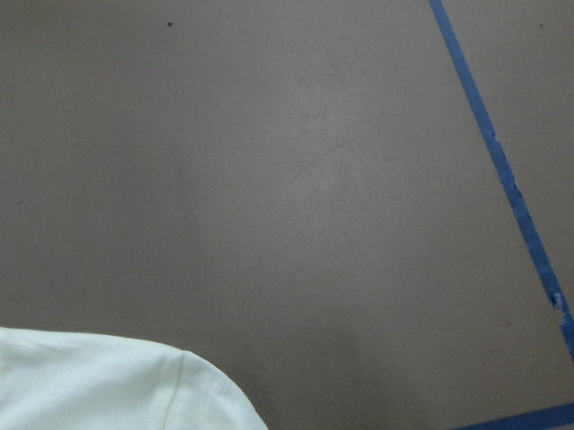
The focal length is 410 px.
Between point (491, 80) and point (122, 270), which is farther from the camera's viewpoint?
point (491, 80)

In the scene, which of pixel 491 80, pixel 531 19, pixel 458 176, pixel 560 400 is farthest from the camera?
pixel 531 19

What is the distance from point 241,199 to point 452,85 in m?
0.18

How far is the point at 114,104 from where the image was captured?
1.004ft

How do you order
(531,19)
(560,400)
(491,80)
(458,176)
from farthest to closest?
(531,19) → (491,80) → (458,176) → (560,400)

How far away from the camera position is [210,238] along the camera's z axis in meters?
0.27

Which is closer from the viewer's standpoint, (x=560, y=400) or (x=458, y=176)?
(x=560, y=400)

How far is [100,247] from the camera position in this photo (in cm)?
26.6

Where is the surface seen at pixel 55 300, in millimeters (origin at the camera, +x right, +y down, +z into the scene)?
(-143, 53, 254)

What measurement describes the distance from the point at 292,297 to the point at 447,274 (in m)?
0.10

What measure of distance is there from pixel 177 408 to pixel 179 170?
0.15 meters

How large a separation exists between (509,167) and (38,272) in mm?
317

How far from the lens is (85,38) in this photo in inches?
12.95

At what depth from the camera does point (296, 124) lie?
29.8 centimetres

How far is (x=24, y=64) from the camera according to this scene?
32.0 centimetres

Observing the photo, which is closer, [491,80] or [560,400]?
[560,400]

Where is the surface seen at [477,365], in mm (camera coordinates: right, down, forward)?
(109, 88, 238)

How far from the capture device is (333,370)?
23.8 centimetres

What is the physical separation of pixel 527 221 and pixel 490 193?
0.096 ft

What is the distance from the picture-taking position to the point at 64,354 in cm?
24.2

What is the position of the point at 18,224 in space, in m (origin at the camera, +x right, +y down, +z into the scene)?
(-0.178, 0.007, 0.273)

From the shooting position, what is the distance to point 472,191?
0.28 metres

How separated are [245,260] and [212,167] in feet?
0.23
